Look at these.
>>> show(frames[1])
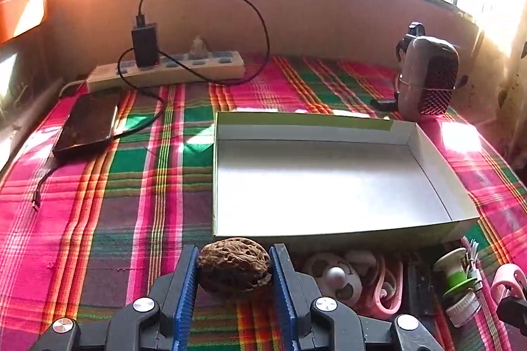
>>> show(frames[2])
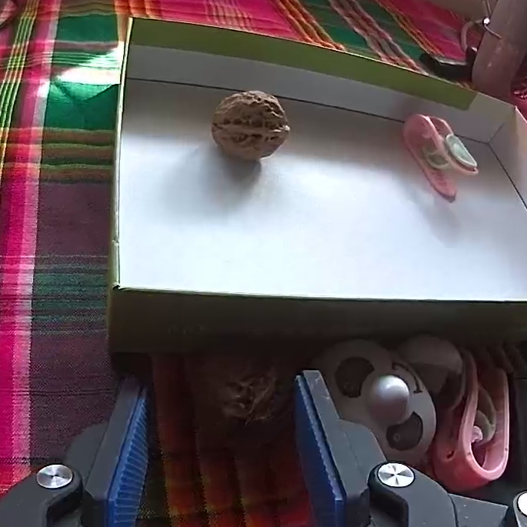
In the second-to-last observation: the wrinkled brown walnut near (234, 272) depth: 10 cm
